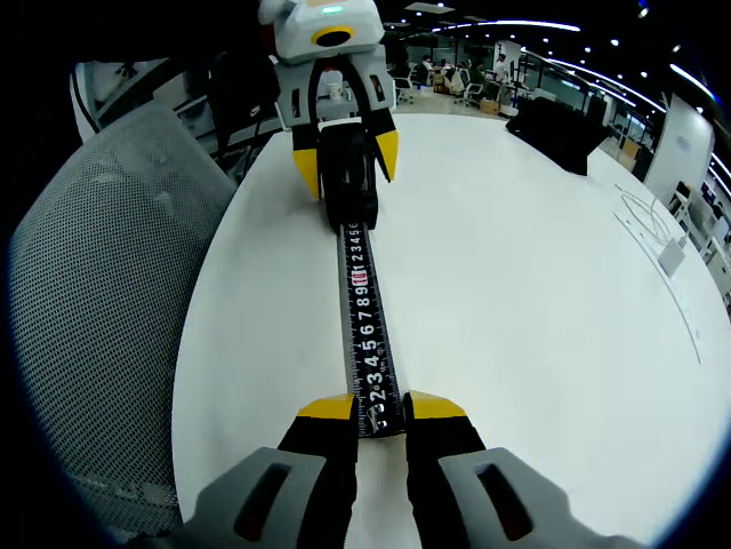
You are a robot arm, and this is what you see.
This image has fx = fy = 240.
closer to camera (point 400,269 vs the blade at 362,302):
The blade at 362,302
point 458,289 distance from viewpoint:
17 cm
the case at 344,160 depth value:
17 cm
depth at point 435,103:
328 cm
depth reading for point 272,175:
31 cm
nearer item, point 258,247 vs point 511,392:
Point 511,392
